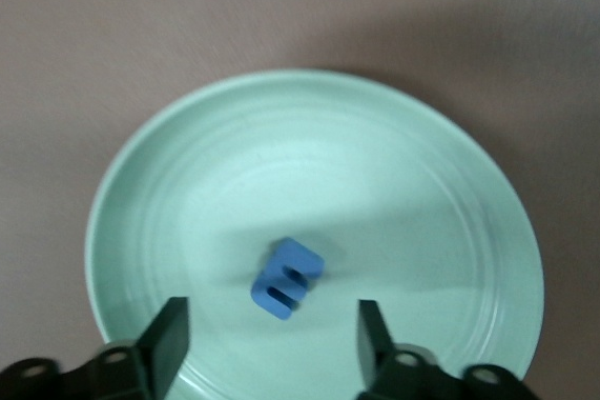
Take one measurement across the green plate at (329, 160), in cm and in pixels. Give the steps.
Actual size ≈ 18.9 cm
Edges: (91, 297), (514, 193)
Size in pixels = √((514 - 91)² + (297 - 193)²) = 436 px
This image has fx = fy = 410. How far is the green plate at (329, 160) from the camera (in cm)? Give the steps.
Distance = focal length × actual size / size in pixels = 410 × 18.9 / 436 = 17.8 cm
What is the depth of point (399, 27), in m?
0.17
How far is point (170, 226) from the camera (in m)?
0.20
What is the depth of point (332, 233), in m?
0.19
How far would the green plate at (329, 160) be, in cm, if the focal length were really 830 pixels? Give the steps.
Distance = focal length × actual size / size in pixels = 830 × 18.9 / 436 = 36.0 cm
